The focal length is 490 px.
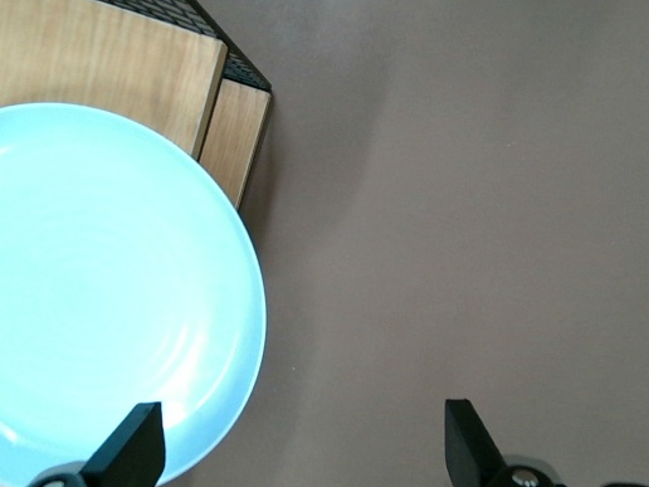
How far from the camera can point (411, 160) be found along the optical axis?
37.8cm

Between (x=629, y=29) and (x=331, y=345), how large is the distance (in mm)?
337

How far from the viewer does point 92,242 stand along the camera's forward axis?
0.23 m

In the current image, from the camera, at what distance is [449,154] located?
14.81 inches

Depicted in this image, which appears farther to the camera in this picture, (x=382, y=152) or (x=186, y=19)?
(x=382, y=152)

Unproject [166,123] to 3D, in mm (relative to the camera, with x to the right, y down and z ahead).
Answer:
(-72, -54, 222)

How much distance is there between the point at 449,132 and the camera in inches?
14.69

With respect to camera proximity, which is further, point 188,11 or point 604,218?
point 604,218

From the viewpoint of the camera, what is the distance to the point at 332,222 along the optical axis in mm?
389

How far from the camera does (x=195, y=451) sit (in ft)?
0.74

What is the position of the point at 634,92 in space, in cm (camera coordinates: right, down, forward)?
(23.8, -11.6, 36.3)

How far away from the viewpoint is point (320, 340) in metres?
0.41

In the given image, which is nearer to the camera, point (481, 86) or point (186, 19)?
point (186, 19)

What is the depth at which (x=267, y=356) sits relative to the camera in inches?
16.16

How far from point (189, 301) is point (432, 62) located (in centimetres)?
25.7

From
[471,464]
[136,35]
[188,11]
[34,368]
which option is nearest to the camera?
[471,464]

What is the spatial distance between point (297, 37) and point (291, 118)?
0.06m

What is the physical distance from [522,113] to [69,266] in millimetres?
325

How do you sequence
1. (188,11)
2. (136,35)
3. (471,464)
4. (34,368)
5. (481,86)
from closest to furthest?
(471,464)
(188,11)
(136,35)
(34,368)
(481,86)

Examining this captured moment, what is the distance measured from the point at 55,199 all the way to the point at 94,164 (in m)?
0.03

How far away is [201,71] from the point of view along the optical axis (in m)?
0.22

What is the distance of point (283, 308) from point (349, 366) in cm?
7.4

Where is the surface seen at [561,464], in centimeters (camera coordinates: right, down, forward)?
(20.5, 19.2, 41.7)
